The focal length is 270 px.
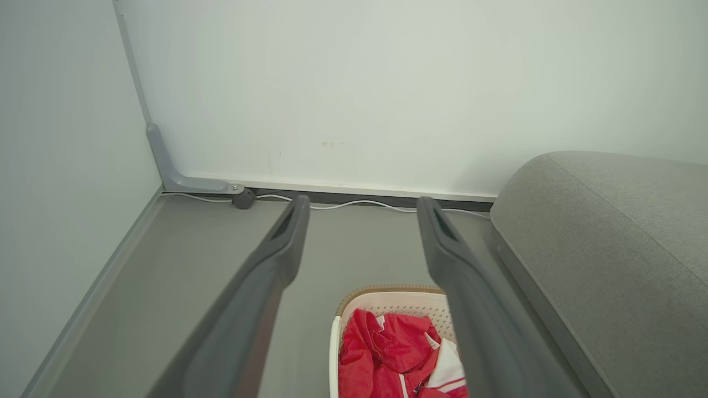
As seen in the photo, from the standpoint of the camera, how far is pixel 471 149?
0.711 m

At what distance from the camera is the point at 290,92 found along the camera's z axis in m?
0.570

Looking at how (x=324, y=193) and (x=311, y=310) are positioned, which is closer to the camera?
(x=311, y=310)

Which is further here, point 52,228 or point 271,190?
point 271,190

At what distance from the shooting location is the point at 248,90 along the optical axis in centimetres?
55.8

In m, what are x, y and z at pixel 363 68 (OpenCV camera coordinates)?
(0.021, -0.253, 0.558)

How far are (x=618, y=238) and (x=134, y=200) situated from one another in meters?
0.837

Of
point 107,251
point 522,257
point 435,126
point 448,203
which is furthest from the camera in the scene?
point 448,203

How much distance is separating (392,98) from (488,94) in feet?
0.740

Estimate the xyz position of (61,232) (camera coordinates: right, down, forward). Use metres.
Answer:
(-0.402, 0.057, 0.351)

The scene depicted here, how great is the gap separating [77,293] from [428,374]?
53.7 centimetres

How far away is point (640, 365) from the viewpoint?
33.4 cm

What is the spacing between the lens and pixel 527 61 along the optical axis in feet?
1.907

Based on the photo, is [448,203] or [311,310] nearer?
[311,310]

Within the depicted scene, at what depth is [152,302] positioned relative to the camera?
47.1 cm

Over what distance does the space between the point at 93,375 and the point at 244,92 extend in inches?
21.20

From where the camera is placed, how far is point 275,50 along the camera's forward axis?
1.698ft

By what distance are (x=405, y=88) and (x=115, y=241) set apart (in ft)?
2.081

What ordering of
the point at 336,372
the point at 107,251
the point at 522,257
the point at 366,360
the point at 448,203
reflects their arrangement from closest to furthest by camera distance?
the point at 336,372 → the point at 366,360 → the point at 107,251 → the point at 522,257 → the point at 448,203

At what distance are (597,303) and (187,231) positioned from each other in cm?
78.3

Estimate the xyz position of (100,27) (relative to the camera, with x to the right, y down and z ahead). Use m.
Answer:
(-0.397, -0.257, 0.399)

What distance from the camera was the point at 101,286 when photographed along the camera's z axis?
436mm

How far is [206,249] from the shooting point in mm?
575
